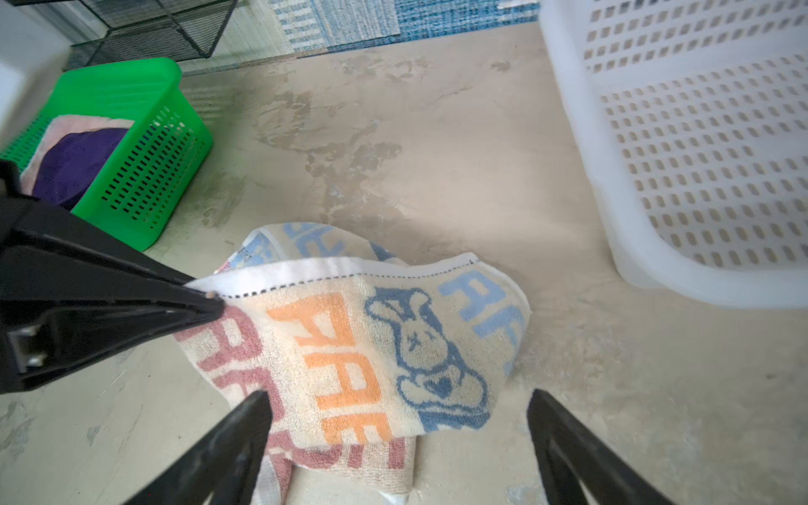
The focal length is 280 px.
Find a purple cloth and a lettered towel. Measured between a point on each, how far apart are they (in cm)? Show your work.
Purple cloth: at (74, 160), depth ~ 42.6 cm
Lettered towel: at (380, 346), depth ~ 16.3 cm
Difference across the image ~ 50.9 cm
Depth difference = 42.6 - 16.3 = 26.3 cm
Total distance = sqrt(difference across the image**2 + depth difference**2) = sqrt(50.9**2 + 26.3**2) = 57.3 cm
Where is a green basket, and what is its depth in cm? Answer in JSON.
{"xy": [130, 198], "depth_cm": 33.5}
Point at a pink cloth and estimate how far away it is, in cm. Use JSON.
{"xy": [71, 123], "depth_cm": 48.5}
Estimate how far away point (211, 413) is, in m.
0.264
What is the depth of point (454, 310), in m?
0.192
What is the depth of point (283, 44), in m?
0.493
